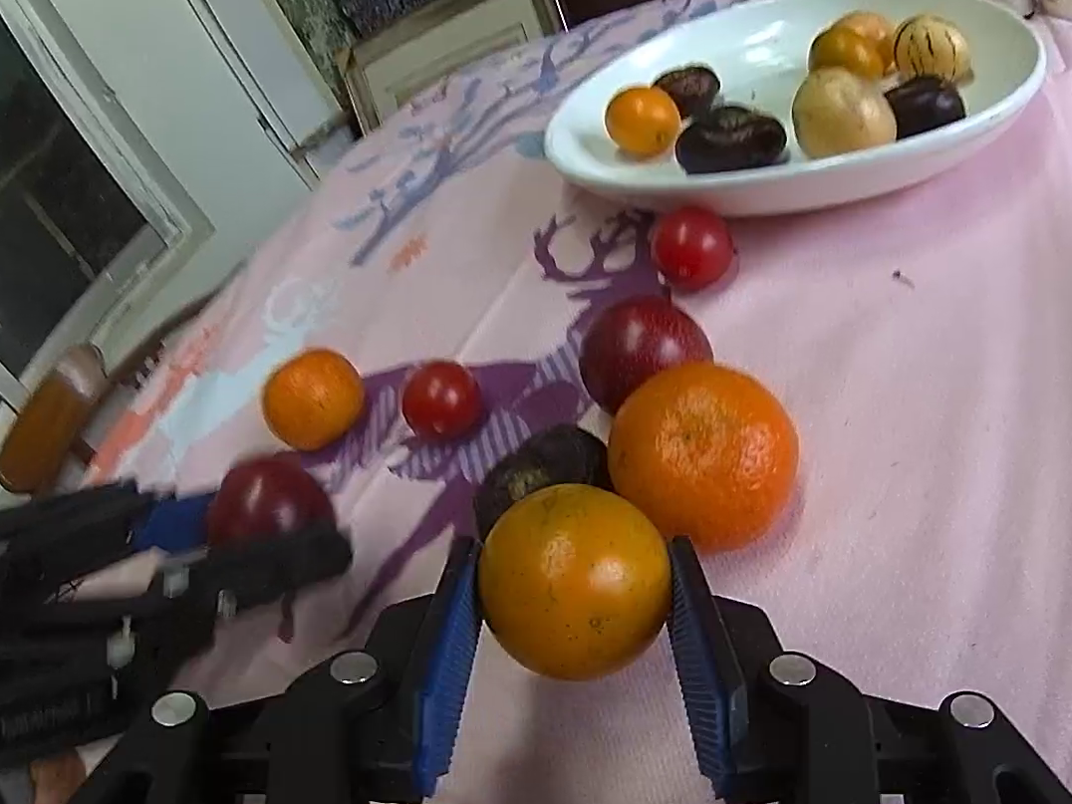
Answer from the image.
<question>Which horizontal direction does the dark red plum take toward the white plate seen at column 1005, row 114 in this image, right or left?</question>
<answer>right</answer>
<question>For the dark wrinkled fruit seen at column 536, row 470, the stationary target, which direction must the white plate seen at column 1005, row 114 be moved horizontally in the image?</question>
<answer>left</answer>
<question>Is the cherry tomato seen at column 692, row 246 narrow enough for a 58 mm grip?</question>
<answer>yes</answer>
